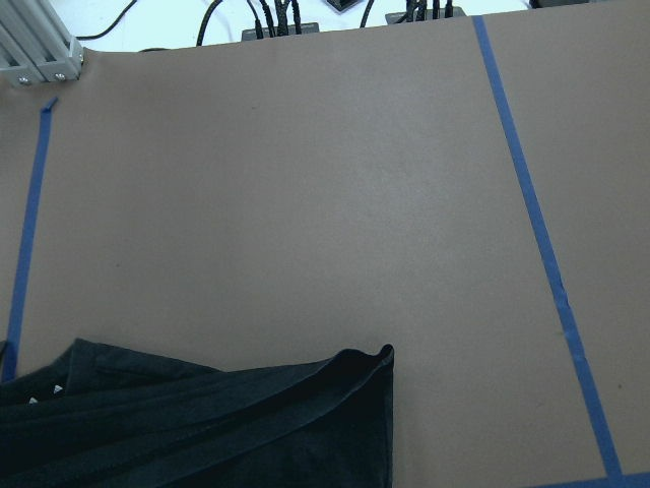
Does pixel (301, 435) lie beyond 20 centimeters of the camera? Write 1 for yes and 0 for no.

1

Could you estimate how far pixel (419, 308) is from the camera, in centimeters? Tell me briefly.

Seen from the camera, pixel (419, 308) lies at a depth of 34.0 centimeters.

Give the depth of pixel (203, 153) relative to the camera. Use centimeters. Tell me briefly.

In camera coordinates, pixel (203, 153) has a depth of 39.8 centimeters.

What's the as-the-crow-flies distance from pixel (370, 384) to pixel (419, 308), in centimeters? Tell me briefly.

The vector from pixel (370, 384) to pixel (419, 308) has a length of 6.5 centimeters.

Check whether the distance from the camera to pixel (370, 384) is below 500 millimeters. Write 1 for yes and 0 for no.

1

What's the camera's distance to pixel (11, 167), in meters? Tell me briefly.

In this image, the depth of pixel (11, 167) is roughly 0.399 meters.

